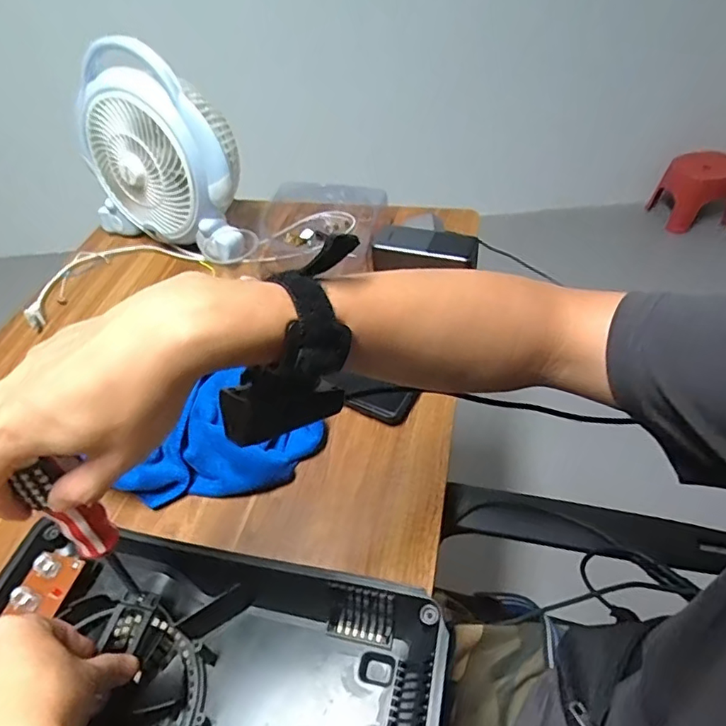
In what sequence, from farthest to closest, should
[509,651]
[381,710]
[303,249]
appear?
[303,249], [509,651], [381,710]

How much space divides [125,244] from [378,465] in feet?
1.89

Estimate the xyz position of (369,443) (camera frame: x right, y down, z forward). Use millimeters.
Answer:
(7, 80, 527)

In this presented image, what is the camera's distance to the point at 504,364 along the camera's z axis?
328 mm

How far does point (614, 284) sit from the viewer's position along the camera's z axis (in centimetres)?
193.7

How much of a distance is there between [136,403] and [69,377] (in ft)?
0.10

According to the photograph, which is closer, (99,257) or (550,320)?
(550,320)

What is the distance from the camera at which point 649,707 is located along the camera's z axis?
35.7 cm

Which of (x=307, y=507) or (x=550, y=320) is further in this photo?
(x=307, y=507)

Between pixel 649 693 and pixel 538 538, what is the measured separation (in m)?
0.17

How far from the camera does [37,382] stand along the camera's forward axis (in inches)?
9.60

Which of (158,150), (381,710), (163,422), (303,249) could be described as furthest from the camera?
(303,249)

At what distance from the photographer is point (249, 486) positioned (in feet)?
1.62

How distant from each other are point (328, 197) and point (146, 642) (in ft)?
2.06

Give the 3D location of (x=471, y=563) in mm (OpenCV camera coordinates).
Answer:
(139, 258, 678)

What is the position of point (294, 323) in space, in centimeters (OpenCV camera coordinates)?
(-3.4, -1.9, 26.1)

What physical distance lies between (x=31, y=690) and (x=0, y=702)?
0.50 inches

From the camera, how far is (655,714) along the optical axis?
35.0cm

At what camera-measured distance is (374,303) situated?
0.29 meters

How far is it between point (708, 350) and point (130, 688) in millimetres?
437

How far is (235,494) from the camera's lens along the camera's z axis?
49.9cm

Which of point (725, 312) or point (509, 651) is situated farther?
point (509, 651)

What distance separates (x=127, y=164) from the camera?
70.8 centimetres
